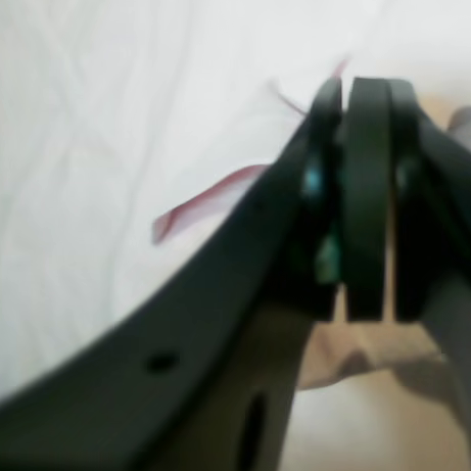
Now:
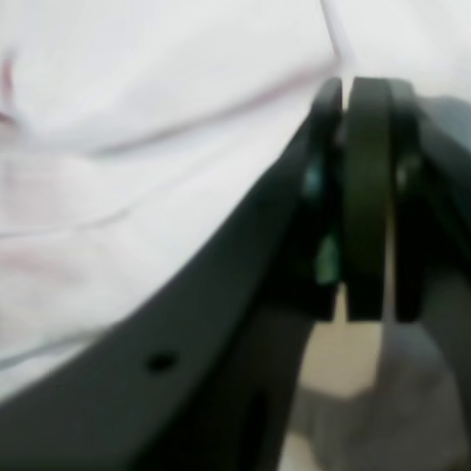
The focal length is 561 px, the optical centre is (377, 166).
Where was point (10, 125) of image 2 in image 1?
hidden
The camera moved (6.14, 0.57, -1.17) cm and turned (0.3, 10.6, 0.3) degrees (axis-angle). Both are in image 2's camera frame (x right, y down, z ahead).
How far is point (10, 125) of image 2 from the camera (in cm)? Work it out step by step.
Match in image 1: hidden, so can't triangulate
Depth by eye ≈ 19.0 cm
